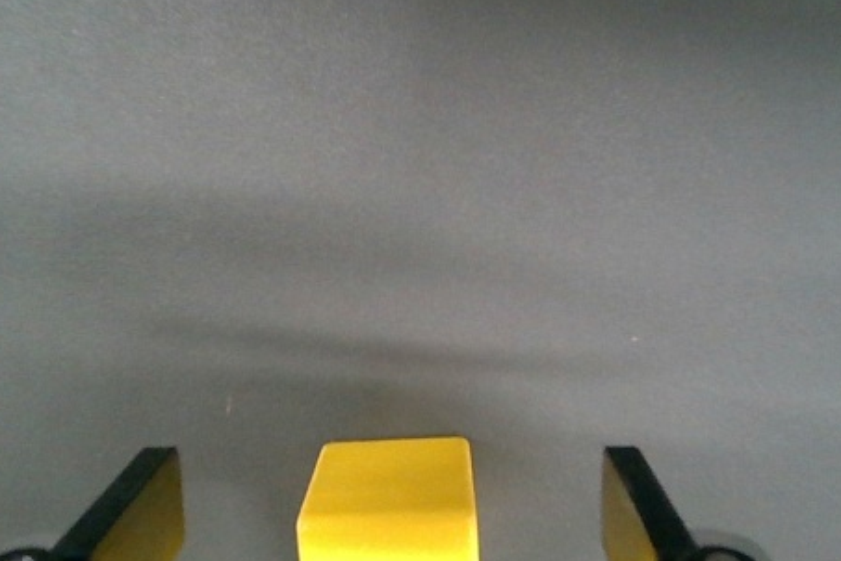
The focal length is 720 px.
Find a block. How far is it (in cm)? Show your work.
Location: (388, 513)
Opposite edges: (300, 556), (478, 548)
Apparent size = √((478 − 300)² + (556 − 548)²) = 178 px
True size ≈ 4.9 cm
Distance = focal length × true size / apparent size = 720 × 4.9 / 178 = 19.8 cm
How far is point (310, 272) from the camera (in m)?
0.240
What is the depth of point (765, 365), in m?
0.244
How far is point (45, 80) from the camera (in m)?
0.232
